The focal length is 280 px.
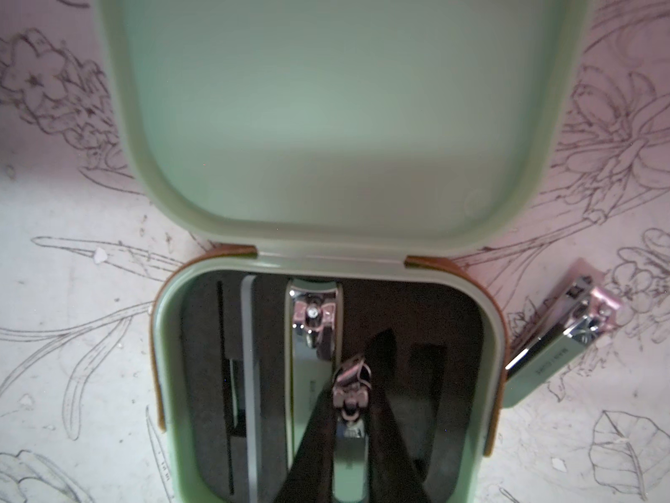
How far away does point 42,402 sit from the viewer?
0.126m

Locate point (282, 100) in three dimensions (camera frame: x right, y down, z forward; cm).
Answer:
(-1.5, -4.2, 8.5)

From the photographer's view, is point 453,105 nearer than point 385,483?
No

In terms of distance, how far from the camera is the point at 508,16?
2.99 inches

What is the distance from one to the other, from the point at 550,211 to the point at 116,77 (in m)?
0.144

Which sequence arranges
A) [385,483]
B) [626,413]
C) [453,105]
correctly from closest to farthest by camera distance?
[385,483] → [453,105] → [626,413]

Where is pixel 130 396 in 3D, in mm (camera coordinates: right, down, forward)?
(-83, 55, 122)

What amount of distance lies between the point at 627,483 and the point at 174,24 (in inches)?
9.19

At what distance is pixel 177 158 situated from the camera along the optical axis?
0.095 meters

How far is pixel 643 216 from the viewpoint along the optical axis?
0.087m

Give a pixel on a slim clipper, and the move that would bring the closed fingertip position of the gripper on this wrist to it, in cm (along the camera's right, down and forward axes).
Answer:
(349, 392), offset (-0.2, -0.9, -1.0)

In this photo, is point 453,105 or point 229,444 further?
point 229,444

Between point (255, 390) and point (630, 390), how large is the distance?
0.143 m

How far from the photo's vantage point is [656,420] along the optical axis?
0.107 meters

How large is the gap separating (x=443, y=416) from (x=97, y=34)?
15.9 cm

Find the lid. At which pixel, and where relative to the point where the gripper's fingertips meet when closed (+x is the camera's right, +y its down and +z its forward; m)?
(337,122), offset (-0.006, -0.085, -0.010)

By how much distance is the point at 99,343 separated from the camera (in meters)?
0.117

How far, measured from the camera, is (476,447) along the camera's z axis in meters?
0.096

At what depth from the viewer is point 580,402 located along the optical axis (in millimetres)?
107
